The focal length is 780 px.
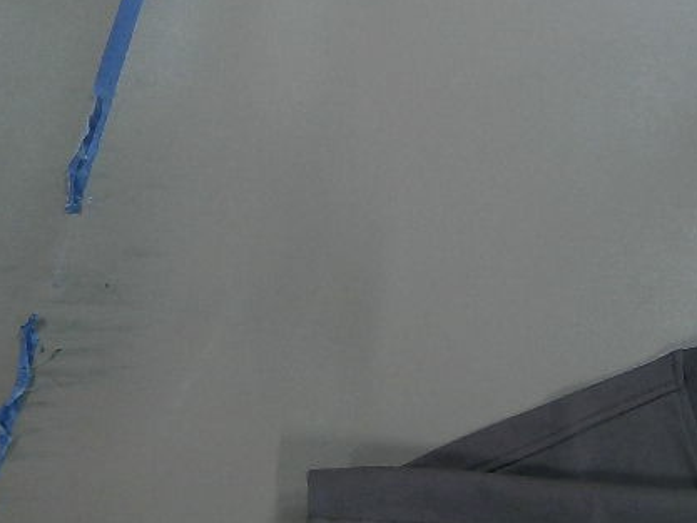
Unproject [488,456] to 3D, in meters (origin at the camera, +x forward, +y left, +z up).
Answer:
(0.296, -0.054, -0.075)

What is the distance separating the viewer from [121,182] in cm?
33.7

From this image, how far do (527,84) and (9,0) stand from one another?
24.1 centimetres

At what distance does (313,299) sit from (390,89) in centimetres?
10.3

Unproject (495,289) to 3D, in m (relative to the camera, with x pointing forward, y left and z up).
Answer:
(0.317, -0.061, -0.012)

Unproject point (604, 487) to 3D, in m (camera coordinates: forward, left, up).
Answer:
(0.288, -0.097, -0.085)

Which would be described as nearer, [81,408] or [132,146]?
[81,408]

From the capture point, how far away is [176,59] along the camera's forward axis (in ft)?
1.167

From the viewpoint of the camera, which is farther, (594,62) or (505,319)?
(594,62)

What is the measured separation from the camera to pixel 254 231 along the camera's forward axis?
12.91 inches

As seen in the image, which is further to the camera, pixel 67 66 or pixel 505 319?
pixel 67 66

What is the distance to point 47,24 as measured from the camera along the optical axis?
364 mm

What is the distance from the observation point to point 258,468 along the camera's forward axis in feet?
0.975

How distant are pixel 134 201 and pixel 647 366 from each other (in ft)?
0.726

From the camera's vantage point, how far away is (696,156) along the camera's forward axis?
1.094 ft

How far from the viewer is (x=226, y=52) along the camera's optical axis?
1.170 feet

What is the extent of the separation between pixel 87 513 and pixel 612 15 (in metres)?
0.310

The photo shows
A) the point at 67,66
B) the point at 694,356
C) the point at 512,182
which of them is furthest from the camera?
the point at 67,66

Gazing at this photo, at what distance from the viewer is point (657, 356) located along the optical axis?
0.305 m

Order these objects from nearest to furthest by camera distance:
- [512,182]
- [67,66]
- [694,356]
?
[694,356]
[512,182]
[67,66]

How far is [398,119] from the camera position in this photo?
1.127ft

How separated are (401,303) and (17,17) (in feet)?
0.722

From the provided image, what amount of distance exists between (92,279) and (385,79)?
15.2cm
